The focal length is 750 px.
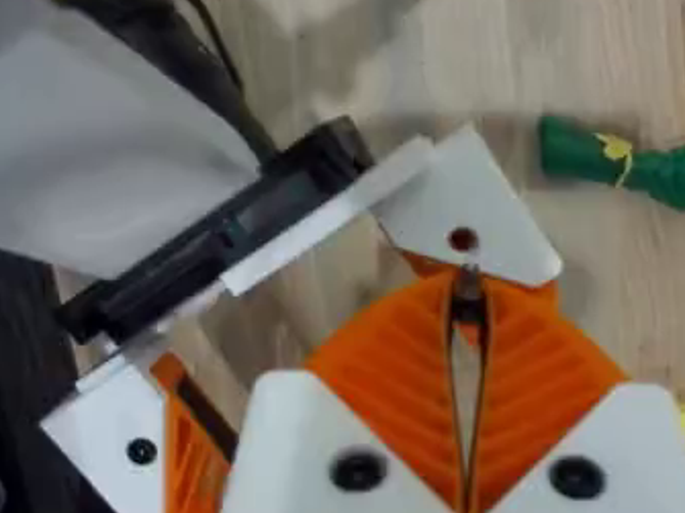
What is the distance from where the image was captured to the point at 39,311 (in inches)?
54.70

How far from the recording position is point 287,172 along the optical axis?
0.217 m

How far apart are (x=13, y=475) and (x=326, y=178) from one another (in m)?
1.430

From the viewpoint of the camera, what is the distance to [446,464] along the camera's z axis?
5.63 inches

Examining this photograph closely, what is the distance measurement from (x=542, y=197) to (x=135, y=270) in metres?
0.248

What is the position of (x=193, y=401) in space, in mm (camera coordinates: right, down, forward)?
(-52, 51, 272)

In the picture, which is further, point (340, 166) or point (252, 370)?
point (252, 370)

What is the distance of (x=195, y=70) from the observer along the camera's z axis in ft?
0.778

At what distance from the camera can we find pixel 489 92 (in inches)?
15.71

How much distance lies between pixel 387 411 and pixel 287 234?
3.14 inches

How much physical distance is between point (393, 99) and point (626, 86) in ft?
0.414

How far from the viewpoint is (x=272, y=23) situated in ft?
1.335

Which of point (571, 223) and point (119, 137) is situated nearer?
point (119, 137)

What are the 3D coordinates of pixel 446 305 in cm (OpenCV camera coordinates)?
(2.5, 1.2, 18.0)

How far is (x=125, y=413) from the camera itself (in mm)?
259

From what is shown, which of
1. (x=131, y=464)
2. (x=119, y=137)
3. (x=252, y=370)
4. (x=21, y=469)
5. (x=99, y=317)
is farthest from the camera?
(x=21, y=469)

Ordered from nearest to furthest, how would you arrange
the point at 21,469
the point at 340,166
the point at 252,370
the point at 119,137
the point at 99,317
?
the point at 119,137 < the point at 340,166 < the point at 99,317 < the point at 252,370 < the point at 21,469

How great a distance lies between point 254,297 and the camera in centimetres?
43.4

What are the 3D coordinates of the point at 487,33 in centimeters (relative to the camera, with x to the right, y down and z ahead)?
(7.7, -11.9, 39.4)

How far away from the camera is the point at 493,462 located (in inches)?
5.68

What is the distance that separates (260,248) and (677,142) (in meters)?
0.272

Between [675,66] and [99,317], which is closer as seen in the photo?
[99,317]

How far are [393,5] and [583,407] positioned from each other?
0.972ft
